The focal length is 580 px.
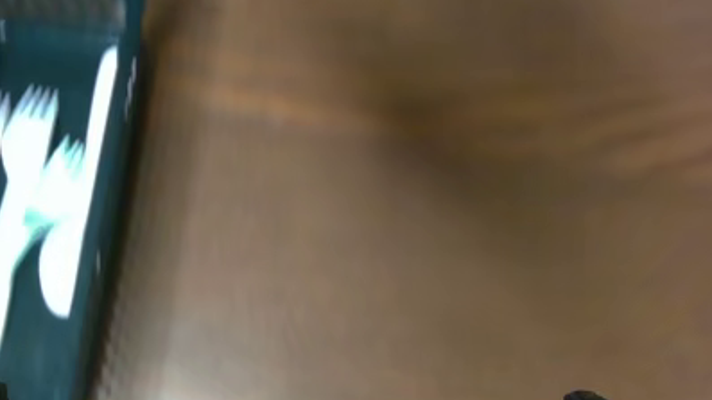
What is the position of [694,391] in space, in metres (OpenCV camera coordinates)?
(0.202, 0.116, 0.375)

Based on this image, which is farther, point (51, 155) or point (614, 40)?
point (614, 40)

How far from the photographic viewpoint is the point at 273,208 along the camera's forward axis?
352 millimetres

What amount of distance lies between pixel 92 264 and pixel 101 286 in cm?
8.1

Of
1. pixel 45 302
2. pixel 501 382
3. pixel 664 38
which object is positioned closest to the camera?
pixel 45 302

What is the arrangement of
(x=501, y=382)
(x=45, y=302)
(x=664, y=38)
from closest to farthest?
(x=45, y=302) → (x=501, y=382) → (x=664, y=38)

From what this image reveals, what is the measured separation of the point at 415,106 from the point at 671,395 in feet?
0.764

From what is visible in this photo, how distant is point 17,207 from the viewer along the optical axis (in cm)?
31.9

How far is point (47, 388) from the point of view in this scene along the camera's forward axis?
1.014 ft

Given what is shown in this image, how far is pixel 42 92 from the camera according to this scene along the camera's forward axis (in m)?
0.336

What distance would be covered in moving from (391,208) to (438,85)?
86mm

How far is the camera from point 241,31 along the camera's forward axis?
368mm

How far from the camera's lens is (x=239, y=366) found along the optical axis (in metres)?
0.334

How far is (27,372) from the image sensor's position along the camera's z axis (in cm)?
30.9

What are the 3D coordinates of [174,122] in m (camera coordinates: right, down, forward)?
(-0.113, -0.048, 0.351)

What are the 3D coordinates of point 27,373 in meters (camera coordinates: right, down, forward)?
(-0.188, 0.100, 0.309)

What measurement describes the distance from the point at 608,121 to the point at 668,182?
0.053 meters

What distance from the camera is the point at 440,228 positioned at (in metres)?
0.367

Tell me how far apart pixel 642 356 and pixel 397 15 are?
260mm

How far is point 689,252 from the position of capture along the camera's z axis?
0.390 m

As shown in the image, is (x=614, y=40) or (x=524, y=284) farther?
(x=614, y=40)

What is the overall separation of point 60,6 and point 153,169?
0.348 ft

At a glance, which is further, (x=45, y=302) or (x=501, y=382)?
(x=501, y=382)
